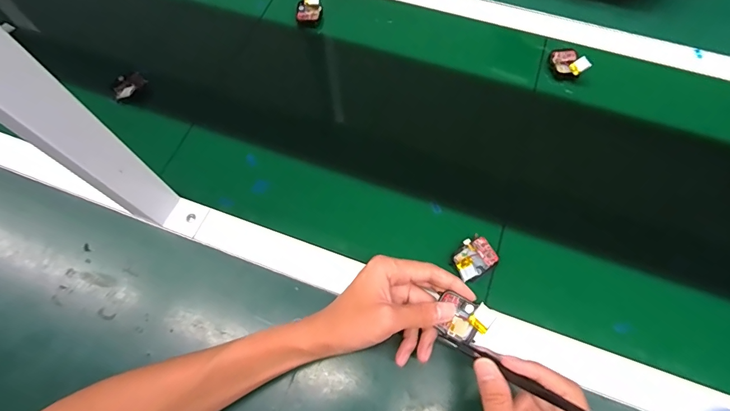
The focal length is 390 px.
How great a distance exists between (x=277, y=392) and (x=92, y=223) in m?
0.285

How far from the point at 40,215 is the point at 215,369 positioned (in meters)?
0.306

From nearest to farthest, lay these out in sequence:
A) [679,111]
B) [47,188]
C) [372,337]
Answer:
1. [372,337]
2. [47,188]
3. [679,111]

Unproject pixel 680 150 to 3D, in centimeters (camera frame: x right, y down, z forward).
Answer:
(41.9, -7.3, 51.9)

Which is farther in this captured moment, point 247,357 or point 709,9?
point 709,9

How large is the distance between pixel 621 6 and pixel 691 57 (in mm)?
128

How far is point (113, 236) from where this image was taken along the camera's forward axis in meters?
0.438

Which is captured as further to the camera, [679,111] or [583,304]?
[679,111]

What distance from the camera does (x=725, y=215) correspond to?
0.494m

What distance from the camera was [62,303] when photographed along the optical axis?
41.5 centimetres

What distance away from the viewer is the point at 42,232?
44.7 cm

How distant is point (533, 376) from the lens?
28.9 centimetres

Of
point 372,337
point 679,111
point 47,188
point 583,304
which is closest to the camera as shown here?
point 372,337

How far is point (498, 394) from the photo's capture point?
0.295 meters

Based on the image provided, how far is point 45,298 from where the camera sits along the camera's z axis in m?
0.417

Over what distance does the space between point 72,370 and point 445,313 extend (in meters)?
0.366

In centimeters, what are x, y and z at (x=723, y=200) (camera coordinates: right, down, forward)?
(45.4, -0.7, 49.4)

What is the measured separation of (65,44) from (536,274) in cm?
114.7

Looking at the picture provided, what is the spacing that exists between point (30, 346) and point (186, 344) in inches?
6.10

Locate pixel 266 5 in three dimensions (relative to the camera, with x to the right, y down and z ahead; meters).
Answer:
(-0.149, -0.302, 0.590)

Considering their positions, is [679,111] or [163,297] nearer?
[163,297]

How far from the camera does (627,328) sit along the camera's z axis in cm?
39.3

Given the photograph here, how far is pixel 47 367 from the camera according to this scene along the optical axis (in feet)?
1.256
